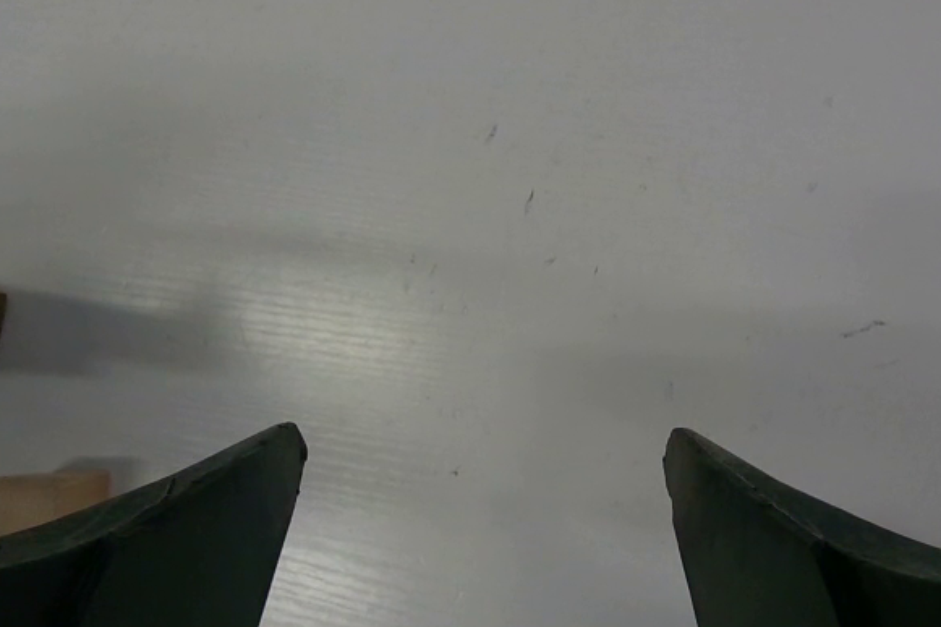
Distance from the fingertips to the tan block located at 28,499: 0.22 m.
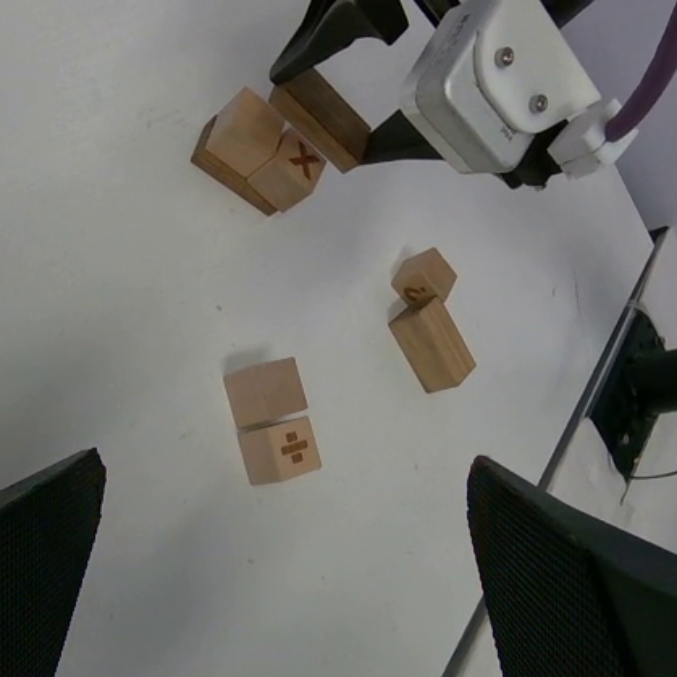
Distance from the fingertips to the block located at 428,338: 0.30 m.
